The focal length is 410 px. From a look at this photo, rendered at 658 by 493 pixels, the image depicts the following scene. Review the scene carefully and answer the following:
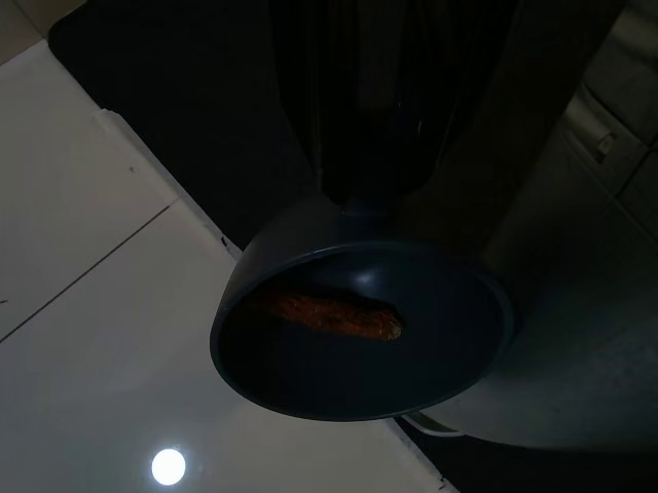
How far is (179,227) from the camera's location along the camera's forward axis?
1.660 ft

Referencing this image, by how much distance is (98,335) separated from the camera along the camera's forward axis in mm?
480

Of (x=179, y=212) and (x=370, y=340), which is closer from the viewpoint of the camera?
(x=370, y=340)

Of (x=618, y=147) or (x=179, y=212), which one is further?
(x=179, y=212)

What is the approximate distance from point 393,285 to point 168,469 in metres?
0.429

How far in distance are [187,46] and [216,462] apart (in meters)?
0.528

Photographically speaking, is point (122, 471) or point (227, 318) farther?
point (122, 471)

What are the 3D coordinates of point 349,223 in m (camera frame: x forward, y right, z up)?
(0.101, 0.004, 0.007)

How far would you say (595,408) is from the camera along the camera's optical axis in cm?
17.2

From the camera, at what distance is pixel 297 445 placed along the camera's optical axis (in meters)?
0.473

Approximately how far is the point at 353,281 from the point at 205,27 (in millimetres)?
514

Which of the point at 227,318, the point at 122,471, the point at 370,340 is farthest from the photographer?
the point at 122,471

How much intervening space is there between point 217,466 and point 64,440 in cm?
17.8

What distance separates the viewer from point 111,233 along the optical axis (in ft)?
1.635

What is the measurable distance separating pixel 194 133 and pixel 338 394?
0.441m

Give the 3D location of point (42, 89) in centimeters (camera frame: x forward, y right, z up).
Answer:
(52.4, -37.2, 20.6)

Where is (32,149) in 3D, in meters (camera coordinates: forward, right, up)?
(0.510, -0.376, 0.126)

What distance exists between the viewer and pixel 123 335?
0.482m

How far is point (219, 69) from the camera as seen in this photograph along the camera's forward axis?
1.780 ft

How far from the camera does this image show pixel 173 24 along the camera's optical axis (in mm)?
548

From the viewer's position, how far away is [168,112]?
52.8 centimetres

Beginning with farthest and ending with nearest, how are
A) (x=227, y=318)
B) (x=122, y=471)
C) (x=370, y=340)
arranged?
1. (x=122, y=471)
2. (x=370, y=340)
3. (x=227, y=318)
